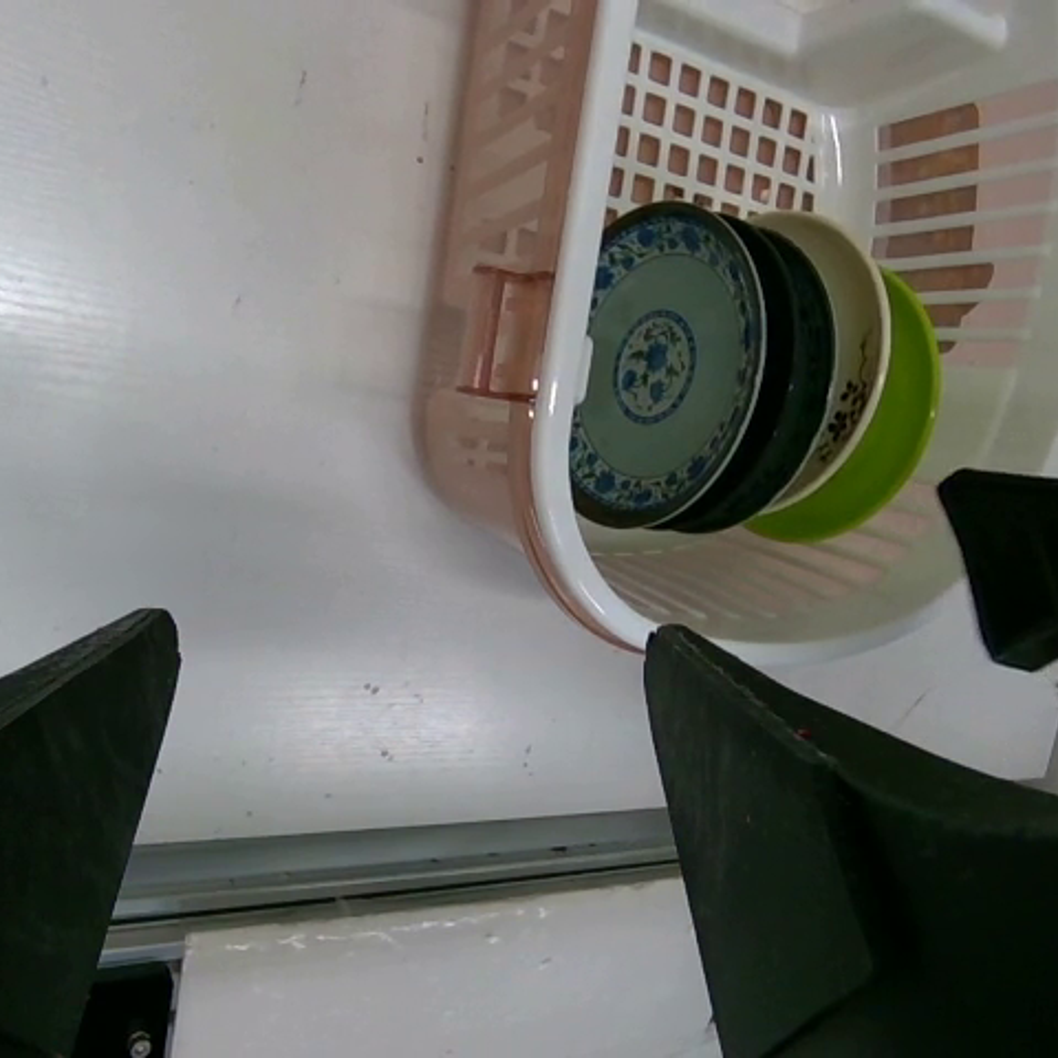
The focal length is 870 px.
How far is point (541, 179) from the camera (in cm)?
30.2
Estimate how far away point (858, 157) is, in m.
0.53
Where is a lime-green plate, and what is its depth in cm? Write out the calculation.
Position in the image: (889, 452)
Opposite edges: (808, 540), (927, 316)
Size in pixels = sqrt((927 - 808)^2 + (540 - 316)^2) = 254 px
Actual size: about 12.2 cm
Distance = focal length * actual size / size in pixels = 870 * 12.2 / 254 = 41.8 cm
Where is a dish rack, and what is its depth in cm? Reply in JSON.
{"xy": [962, 131], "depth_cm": 47.8}
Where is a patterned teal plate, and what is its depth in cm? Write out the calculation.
Position in the image: (677, 307)
Opposite edges: (648, 522), (696, 208)
Size in pixels = sqrt((696 - 648)^2 + (522 - 208)^2) = 318 px
Actual size: about 13.9 cm
Distance = focal length * actual size / size in pixels = 870 * 13.9 / 318 = 38.0 cm
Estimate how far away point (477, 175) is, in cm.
38.6
